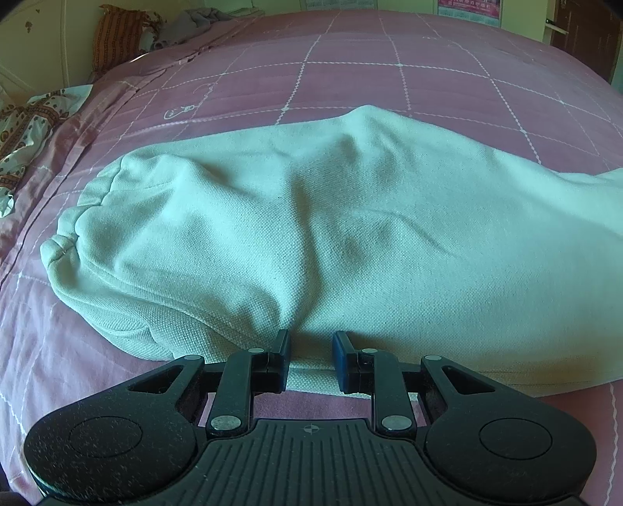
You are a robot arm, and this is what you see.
Input: Along the viewing direction, how far away is the spot at x=220, y=113 in centimetres? Answer in JSON.
Output: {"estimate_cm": 33.8}
Input: Estimate the distance between the camera and the spot at x=219, y=452. Measure in centimetres. Answer in JSON.
Output: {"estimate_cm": 5.1}
Input: Would the spot at x=500, y=374 be more than 6 centimeters from the camera in this shot? Answer in JSON.
Output: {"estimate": true}
Input: distance camera the spot at x=164, y=331
Measure in centimetres. Answer in JSON.
Output: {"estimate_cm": 13.4}
Input: Estimate the distance between the camera and the spot at x=361, y=42. Measure in centimetres. Answer in JSON.
Output: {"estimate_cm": 43.0}
